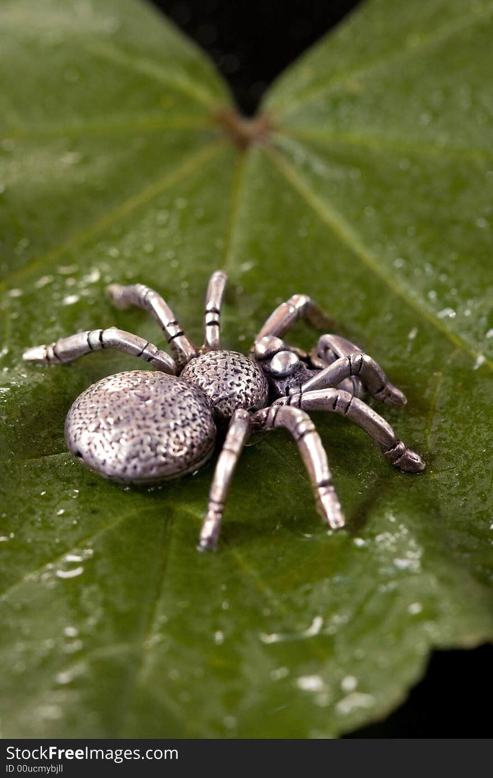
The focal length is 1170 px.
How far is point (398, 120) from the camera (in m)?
0.15
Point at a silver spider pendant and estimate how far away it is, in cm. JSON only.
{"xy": [219, 398], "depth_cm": 11.9}
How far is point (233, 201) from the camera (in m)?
0.15
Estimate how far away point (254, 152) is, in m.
0.15
